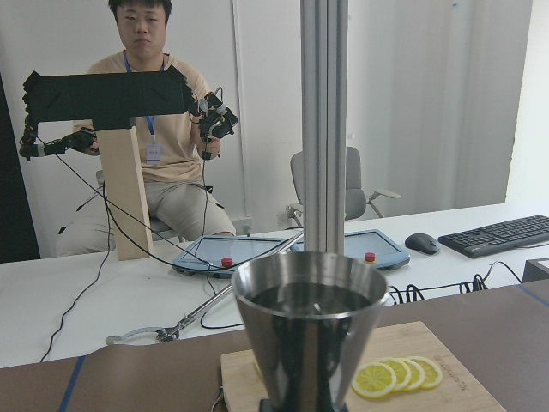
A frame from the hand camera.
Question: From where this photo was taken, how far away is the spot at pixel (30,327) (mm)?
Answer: Approximately 899 mm.

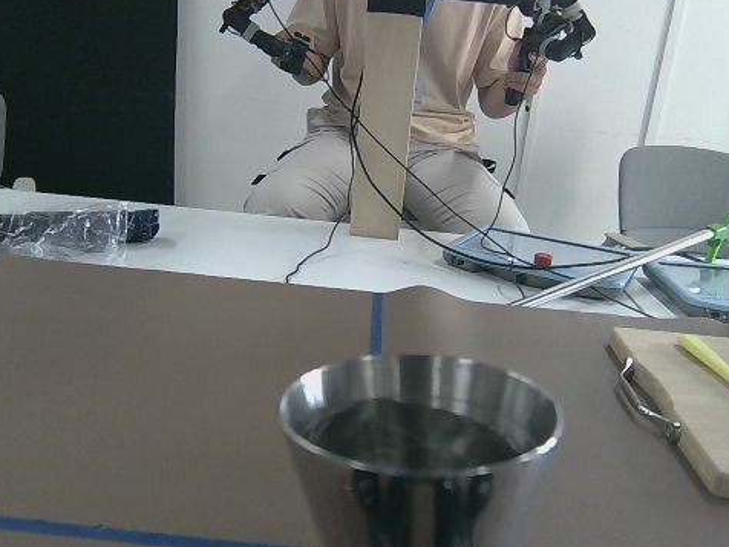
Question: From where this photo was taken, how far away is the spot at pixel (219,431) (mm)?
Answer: Approximately 455 mm.

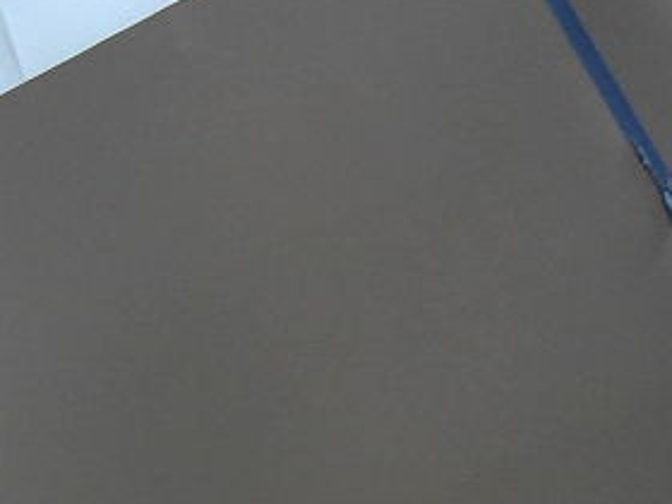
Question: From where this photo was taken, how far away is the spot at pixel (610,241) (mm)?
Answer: Approximately 551 mm.

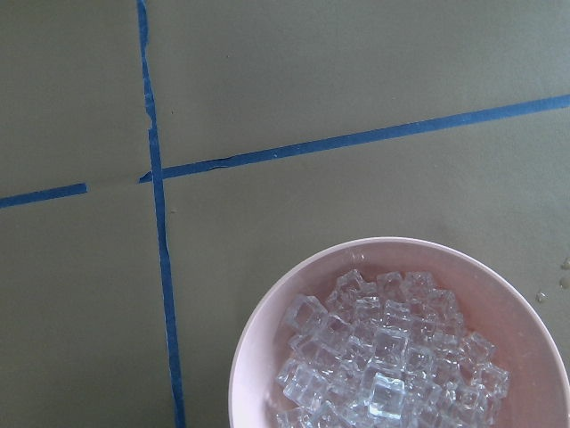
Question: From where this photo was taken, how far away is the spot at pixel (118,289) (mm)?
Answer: Approximately 383 mm.

